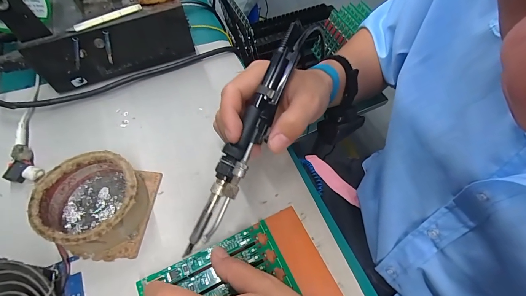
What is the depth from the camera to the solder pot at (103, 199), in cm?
24.7
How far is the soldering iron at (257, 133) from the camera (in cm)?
22.3
